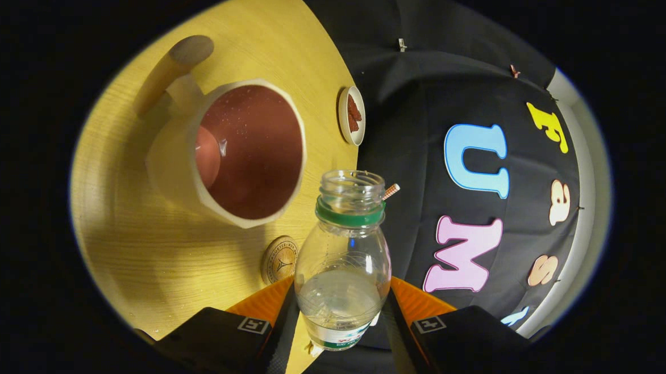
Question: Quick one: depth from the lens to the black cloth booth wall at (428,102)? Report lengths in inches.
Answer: 25.0 inches

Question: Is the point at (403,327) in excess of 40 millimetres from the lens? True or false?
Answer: true

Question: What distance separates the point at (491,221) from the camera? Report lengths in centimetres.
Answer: 49.5 centimetres

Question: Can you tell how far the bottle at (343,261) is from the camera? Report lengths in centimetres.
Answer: 9.1 centimetres

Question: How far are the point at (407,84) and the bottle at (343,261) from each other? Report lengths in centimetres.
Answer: 90.6 centimetres

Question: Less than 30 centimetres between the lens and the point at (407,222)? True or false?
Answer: false

